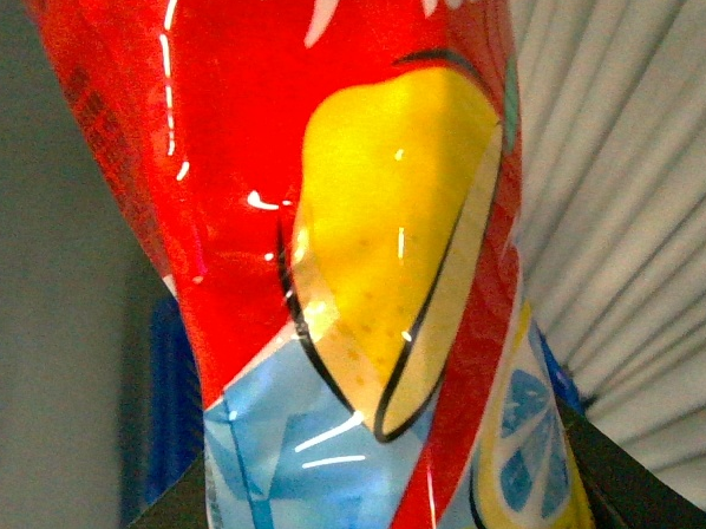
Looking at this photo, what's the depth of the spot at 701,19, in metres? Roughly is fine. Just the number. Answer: 0.23
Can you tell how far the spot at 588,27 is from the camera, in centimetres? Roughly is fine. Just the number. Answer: 29
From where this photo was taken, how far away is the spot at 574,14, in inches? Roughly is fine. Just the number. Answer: 12
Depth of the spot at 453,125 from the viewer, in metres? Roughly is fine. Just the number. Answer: 0.06
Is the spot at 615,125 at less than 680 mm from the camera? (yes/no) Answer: yes
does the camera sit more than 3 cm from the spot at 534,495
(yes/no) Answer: yes
